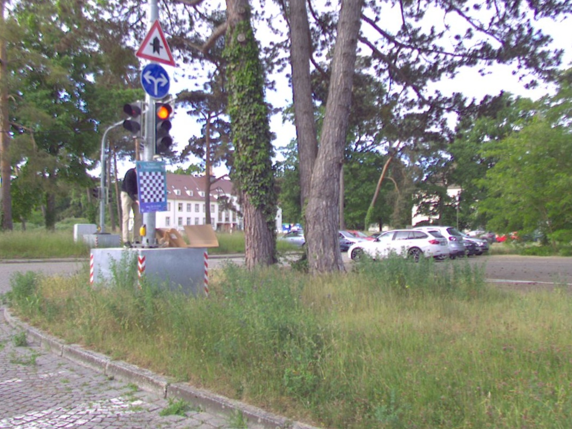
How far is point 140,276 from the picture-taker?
23.3 feet

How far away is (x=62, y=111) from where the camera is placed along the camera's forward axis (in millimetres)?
35045

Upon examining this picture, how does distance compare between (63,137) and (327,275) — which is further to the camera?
(63,137)

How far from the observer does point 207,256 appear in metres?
9.14

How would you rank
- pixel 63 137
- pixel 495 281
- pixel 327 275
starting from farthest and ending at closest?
1. pixel 63 137
2. pixel 327 275
3. pixel 495 281

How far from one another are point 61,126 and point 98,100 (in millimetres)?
4558

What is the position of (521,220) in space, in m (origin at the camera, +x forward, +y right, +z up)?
(30.32, 12.90, -0.30)

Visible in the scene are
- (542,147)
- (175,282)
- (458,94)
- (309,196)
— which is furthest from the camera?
(542,147)

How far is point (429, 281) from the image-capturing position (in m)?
8.70

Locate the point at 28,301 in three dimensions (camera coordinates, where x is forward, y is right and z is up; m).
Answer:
(8.01, -3.91, -1.28)

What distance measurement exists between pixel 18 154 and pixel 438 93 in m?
21.9

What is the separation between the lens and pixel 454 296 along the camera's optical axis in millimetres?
8462

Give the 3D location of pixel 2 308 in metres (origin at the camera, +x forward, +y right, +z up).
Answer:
(9.86, -5.32, -1.72)

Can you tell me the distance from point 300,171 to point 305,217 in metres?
1.12

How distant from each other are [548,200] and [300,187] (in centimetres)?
2035

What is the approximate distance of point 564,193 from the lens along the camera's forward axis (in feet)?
103

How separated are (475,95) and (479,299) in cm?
851

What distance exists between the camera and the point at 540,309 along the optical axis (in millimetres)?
7505

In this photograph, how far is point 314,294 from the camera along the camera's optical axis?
897cm

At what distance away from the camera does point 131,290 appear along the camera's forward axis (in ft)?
23.4

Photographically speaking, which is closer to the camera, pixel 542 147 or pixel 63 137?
pixel 542 147

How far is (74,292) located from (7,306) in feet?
5.69

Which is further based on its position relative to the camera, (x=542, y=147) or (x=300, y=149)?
(x=542, y=147)
